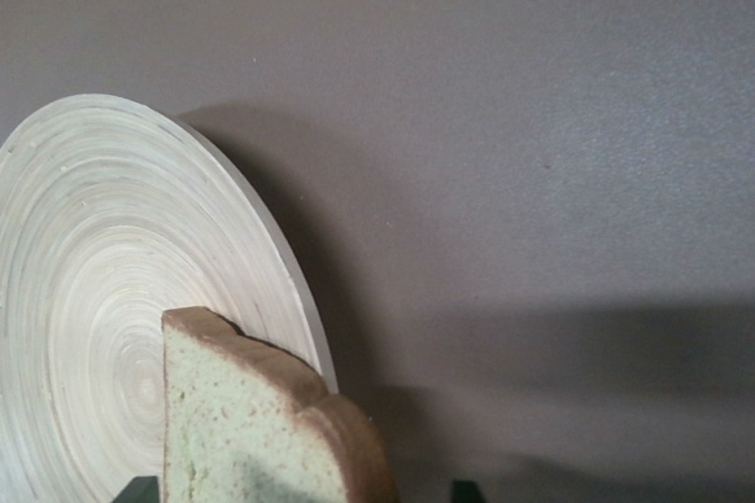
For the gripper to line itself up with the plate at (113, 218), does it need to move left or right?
left
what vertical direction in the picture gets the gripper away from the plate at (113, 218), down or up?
down
